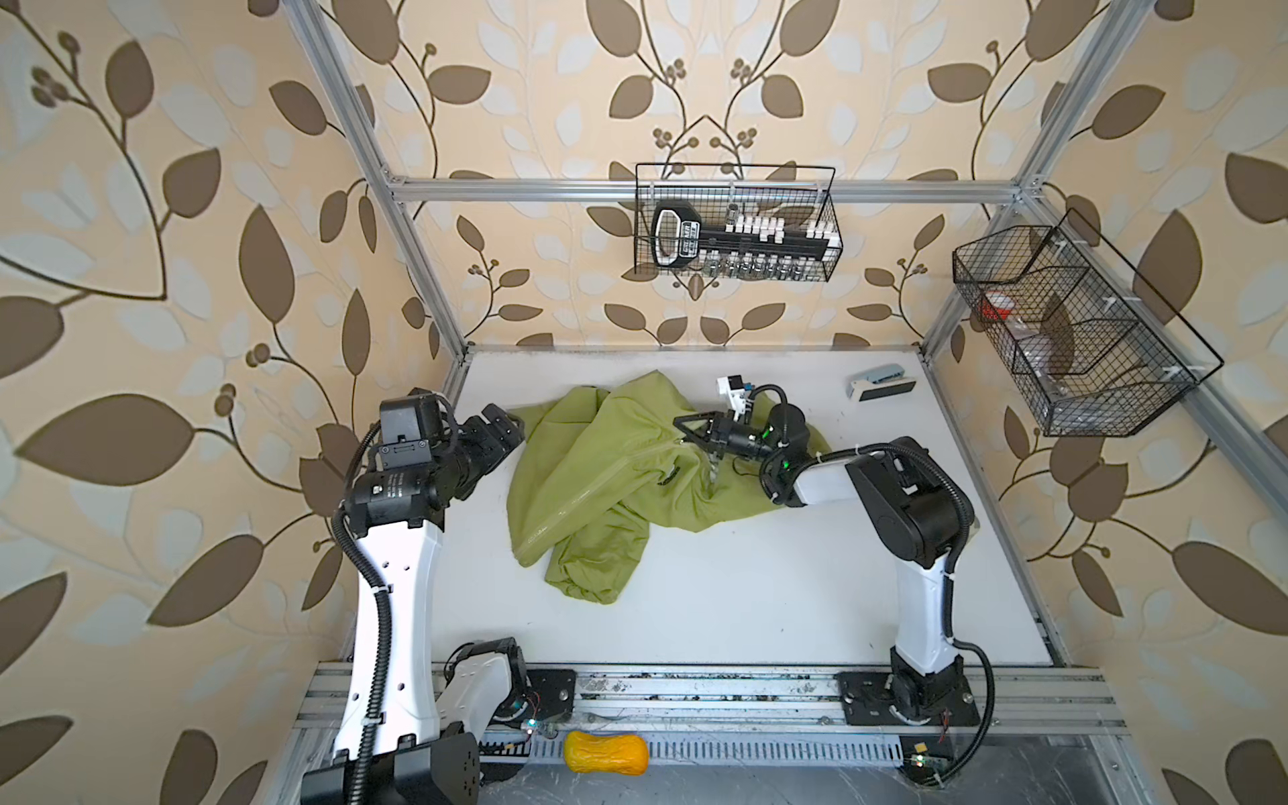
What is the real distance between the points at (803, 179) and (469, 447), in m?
0.76
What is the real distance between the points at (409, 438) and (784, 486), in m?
0.54
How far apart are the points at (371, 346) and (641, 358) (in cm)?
57.4
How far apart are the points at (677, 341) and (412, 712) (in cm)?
97.9
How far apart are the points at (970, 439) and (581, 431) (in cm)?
87.1
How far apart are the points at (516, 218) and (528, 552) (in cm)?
64.9
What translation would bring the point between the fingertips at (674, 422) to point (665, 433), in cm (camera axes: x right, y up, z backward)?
-1.7, -2.0, -1.7
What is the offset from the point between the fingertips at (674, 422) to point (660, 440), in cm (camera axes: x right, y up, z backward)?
-2.5, -3.4, -2.0
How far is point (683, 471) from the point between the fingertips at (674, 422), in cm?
9.5
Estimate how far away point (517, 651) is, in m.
0.69
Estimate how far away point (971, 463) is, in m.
1.08
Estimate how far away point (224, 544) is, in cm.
61.6
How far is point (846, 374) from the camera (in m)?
1.18
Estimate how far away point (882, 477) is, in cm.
57.9
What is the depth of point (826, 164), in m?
0.91
